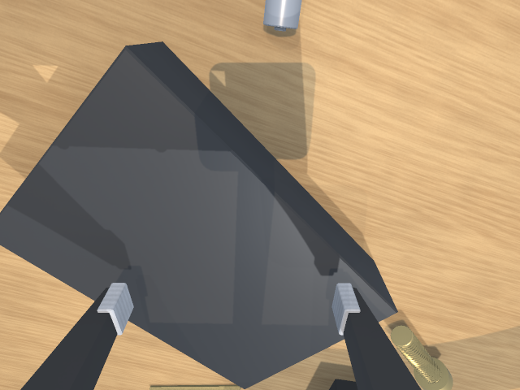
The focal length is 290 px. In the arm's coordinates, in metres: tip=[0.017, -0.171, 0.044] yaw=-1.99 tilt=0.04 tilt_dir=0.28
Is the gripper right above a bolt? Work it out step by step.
Bolt: at (422, 361)
Going straight down, the gripper lands at: (235, 272)
Offset right in the picture ≈ 0.129 m
Offset up in the picture ≈ -0.103 m
Picture right, in the arm's axes = (cos(yaw), sin(yaw)) = (cos(-1.99), sin(-1.99)) = (-0.407, -0.913)
Picture up, in the arm's axes = (-sin(yaw), cos(yaw)) = (0.913, -0.407)
Move = offset right · picture right + offset up · picture up = 0.129 · (-0.407, -0.913) + (-0.103) · (0.913, -0.407) = (-0.147, -0.076) m
New position = tip + move = (0.017, -0.171) + (-0.147, -0.076) = (-0.130, -0.247) m
Distance to move = √((-0.147)² + (-0.076)²) = 0.165 m
Lined up (within 0.02 m)? 0.165 ≥ 0.02, so no
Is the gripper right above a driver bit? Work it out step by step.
Driver bit: at (194, 387)
Going straight down, the gripper lands at: (235, 272)
Offset right in the picture ≈ -0.045 m
Offset up in the picture ≈ -0.179 m
Picture right, in the arm's axes = (cos(yaw), sin(yaw)) = (cos(-1.99), sin(-1.99)) = (-0.407, -0.913)
Picture up, in the arm's axes = (-sin(yaw), cos(yaw)) = (0.913, -0.407)
Move = offset right · picture right + offset up · picture up = -0.045 · (-0.407, -0.913) + (-0.179) · (0.913, -0.407) = (-0.145, 0.114) m
New position = tip + move = (0.017, -0.171) + (-0.145, 0.114) = (-0.128, -0.057) m
Distance to move = √((-0.145)² + 0.114²) = 0.184 m
Lined up (within 0.02 m)? 0.184 ≥ 0.02, so no
